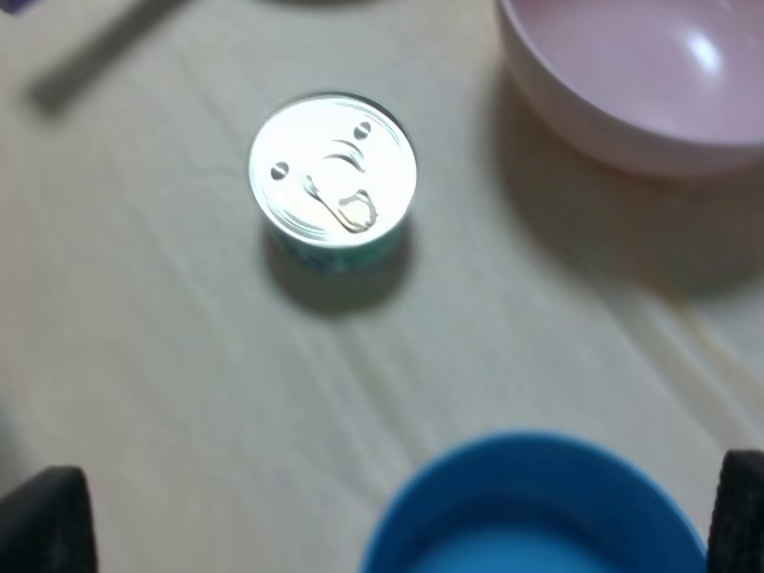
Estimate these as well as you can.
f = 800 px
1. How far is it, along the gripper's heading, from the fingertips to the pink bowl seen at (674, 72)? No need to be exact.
Roughly 28 cm
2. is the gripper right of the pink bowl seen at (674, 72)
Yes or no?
No
